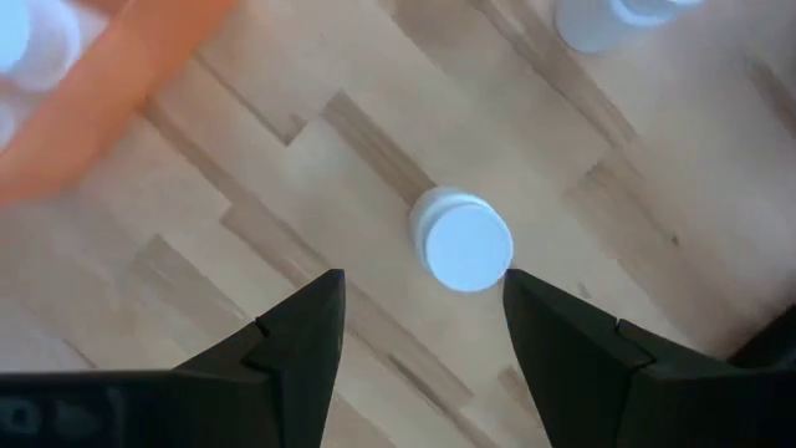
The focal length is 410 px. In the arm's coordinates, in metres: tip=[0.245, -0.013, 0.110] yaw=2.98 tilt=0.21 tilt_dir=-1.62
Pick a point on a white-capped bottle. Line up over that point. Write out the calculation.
White-capped bottle: pixel (463, 240)
Where the gripper would land: (425, 250)
Error right in the picture ≈ 0.014 m
Error up in the picture ≈ 0.004 m
Picture right, in the arm's axes = (cos(yaw), sin(yaw)) = (cos(2.98), sin(2.98)) = (-0.987, 0.161)
Picture up, in the arm's axes = (-sin(yaw), cos(yaw)) = (-0.161, -0.987)
Move = error right * picture right + error up * picture up = 0.014 * (-0.987, 0.161) + 0.004 * (-0.161, -0.987) = (-0.014, -0.002) m
New position = tip + move = (0.245, -0.013) + (-0.014, -0.002) = (0.231, -0.015) m
Length of the move = sqrt((-0.014)^2 + (-0.002)^2) = 0.014 m
Lined up already (within 0.02 m)? 0.014 < 0.02, so yes
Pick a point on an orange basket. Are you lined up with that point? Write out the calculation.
Orange basket: pixel (112, 92)
Where the gripper would land: (425, 250)
Error right in the picture ≈ -0.142 m
Error up in the picture ≈ 0.066 m
Picture right, in the arm's axes = (cos(yaw), sin(yaw)) = (cos(2.98), sin(2.98)) = (-0.987, 0.161)
Picture up, in the arm's axes = (-sin(yaw), cos(yaw)) = (-0.161, -0.987)
Move = error right * picture right + error up * picture up = -0.142 * (-0.987, 0.161) + 0.066 * (-0.161, -0.987) = (0.130, -0.088) m
New position = tip + move = (0.245, -0.013) + (0.130, -0.088) = (0.375, -0.101) m
Length of the move = sqrt(0.130^2 + (-0.088)^2) = 0.157 m
Lined up (within 0.02 m)? 0.157 >= 0.02, so no
